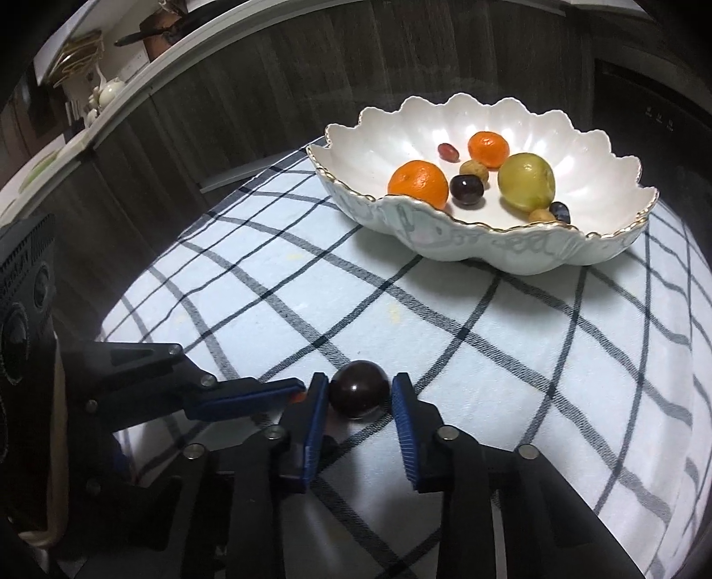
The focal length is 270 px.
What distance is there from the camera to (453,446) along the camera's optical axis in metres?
0.069

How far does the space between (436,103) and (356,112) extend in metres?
0.164

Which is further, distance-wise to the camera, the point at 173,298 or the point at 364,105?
the point at 364,105

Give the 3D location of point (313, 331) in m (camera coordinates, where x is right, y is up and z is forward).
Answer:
(-0.028, -0.015, 0.164)

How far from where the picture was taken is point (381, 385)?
0.376ft

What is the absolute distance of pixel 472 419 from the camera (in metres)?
0.112

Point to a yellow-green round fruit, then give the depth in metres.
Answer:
(527, 181), 0.153 metres

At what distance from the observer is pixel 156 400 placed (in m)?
0.092

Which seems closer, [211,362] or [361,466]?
[361,466]

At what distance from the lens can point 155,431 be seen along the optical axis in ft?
0.432

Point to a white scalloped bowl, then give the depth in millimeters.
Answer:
(502, 247), 108 millimeters

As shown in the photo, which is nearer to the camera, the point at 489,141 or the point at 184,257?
the point at 489,141

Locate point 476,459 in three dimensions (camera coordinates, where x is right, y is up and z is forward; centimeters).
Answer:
(3.3, -4.3, 6.3)

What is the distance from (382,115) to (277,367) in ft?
0.909

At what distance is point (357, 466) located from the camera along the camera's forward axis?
110mm

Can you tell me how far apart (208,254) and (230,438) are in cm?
19.2

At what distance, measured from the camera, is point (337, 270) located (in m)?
0.193

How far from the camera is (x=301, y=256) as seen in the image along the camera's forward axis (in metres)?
0.211

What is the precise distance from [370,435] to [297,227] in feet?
0.616
